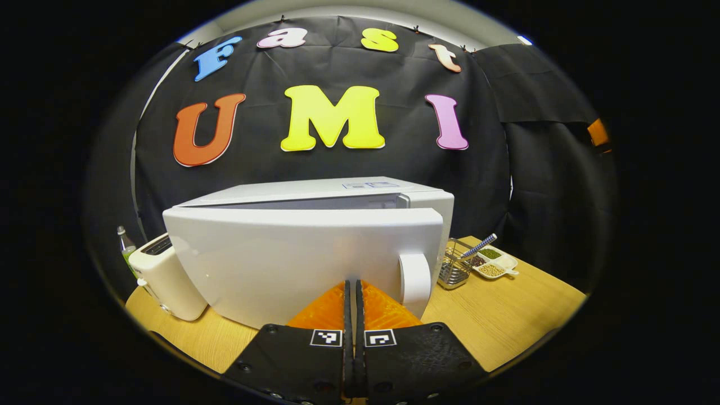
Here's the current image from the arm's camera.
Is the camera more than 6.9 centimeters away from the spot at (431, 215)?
Yes
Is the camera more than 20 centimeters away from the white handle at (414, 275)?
No
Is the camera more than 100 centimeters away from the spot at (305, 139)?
No
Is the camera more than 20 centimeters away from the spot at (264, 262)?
No
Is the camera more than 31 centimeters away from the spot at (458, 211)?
Yes
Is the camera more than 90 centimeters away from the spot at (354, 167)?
No
